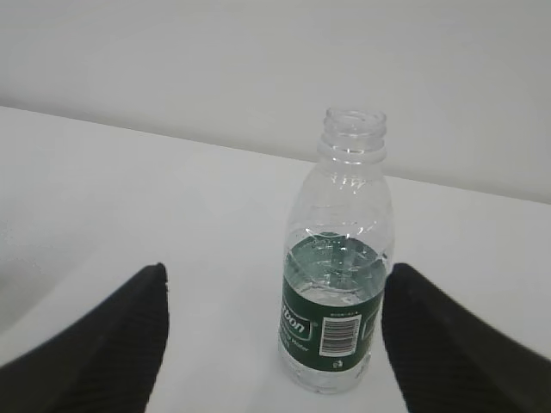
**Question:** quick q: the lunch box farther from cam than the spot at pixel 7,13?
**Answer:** Can't see any lunch box.

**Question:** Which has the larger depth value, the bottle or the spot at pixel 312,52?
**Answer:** The spot at pixel 312,52.

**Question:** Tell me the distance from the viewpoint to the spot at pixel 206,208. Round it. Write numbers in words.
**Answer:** Forty-three centimetres.

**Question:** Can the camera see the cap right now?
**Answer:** No.

